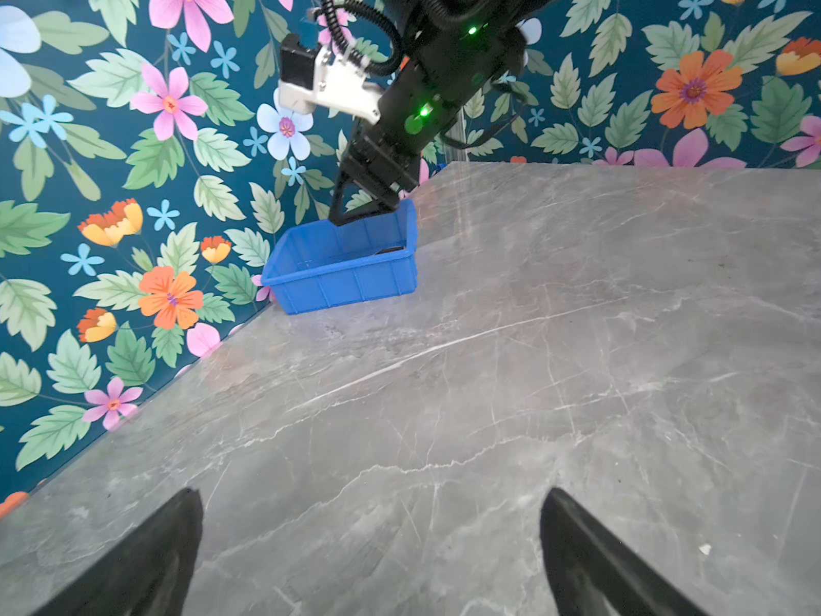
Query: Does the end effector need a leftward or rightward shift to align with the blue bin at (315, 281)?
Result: left
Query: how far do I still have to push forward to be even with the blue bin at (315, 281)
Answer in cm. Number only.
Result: 34.6
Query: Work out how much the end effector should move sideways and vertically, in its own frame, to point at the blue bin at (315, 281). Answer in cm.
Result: 7.1 left, 7.9 down
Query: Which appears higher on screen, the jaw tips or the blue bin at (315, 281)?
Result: the blue bin at (315, 281)
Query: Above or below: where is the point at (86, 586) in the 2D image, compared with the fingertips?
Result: below
